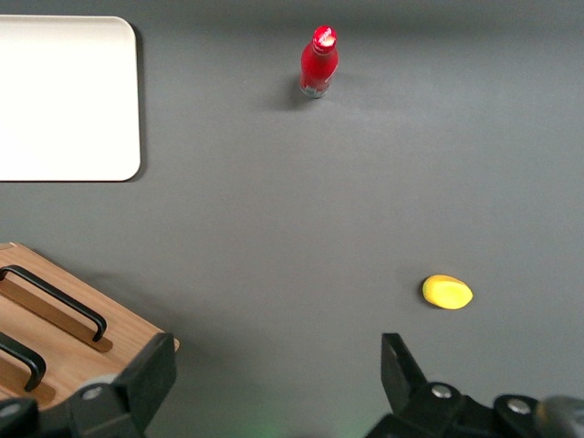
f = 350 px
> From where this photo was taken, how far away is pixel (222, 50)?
594 millimetres
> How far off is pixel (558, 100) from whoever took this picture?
616 millimetres
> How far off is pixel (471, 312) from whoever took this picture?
650 millimetres
